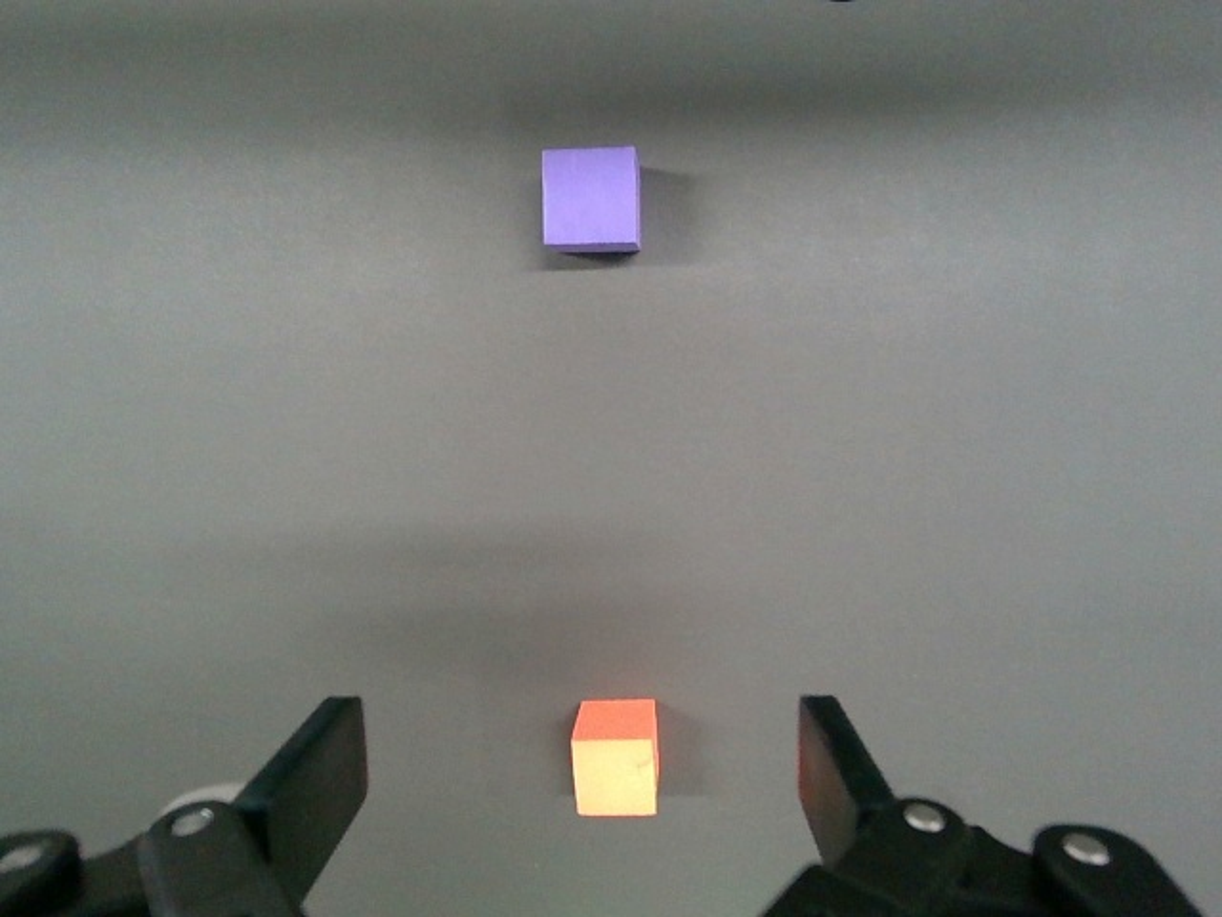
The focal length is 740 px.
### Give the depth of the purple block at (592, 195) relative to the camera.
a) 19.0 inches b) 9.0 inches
a

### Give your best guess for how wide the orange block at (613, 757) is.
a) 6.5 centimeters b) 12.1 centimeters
a

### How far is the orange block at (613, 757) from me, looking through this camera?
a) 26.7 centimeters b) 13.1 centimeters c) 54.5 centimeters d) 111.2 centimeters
c

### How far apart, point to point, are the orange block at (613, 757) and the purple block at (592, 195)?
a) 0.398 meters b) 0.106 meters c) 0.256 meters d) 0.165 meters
a

